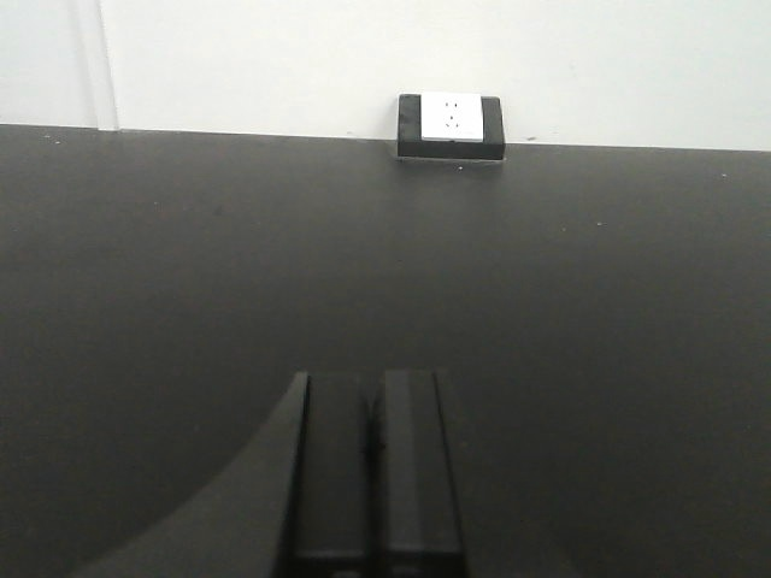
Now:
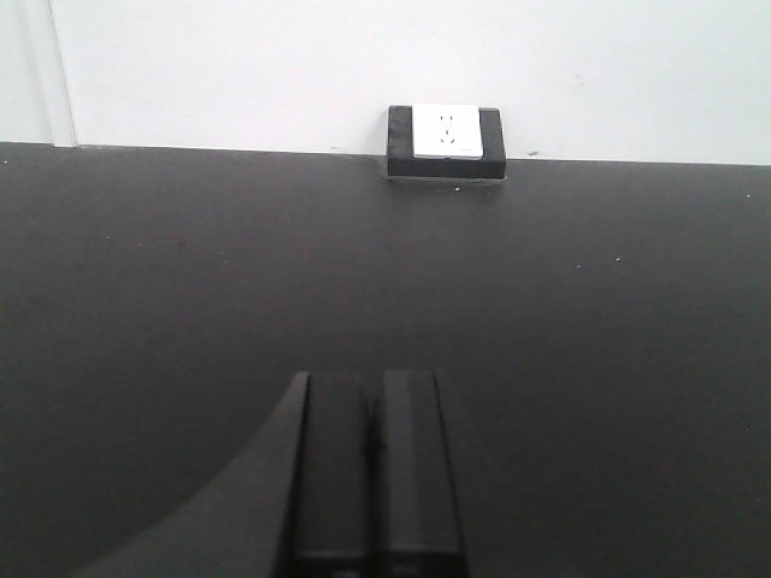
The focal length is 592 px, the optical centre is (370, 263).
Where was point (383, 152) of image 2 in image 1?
[394, 136]
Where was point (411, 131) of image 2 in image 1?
[419, 117]
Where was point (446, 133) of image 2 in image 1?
[451, 118]
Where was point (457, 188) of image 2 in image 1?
[460, 168]
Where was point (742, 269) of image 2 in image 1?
[708, 233]
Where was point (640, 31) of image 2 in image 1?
[628, 26]
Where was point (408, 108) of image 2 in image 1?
[417, 97]
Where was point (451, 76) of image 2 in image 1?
[456, 67]
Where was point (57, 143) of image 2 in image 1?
[100, 127]
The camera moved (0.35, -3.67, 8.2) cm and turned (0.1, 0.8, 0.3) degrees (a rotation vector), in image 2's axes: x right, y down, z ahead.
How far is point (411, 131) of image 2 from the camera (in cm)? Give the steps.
Match in image 1: (419, 117)
Lens distortion: small
With the camera's turn undone = (419, 117) rotated by (-0.1, -0.8, -0.3) degrees = (410, 118)
Disparity in y = 118 - 131 = -13 px
Pixels from centre = 118 - 263 = -145 px
Depth = (focal length * move down - pixels from centre * move ahead) / disparity = (592 * (-3.67) - (-145) * 8.2) / (-13) = (-2172.64 - (-1189)) / (-13) = -983.64 / (-13) = 75.7 cm
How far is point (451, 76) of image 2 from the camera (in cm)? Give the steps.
Match in image 1: (456, 67)
Lens distortion: small
With the camera's turn undone = (456, 67) rotated by (-0.1, -0.8, -0.3) degrees = (447, 68)
Disparity in y = 68 - 76 = -8 px, too small to triangulate
Depth by eye: about 77.2 cm
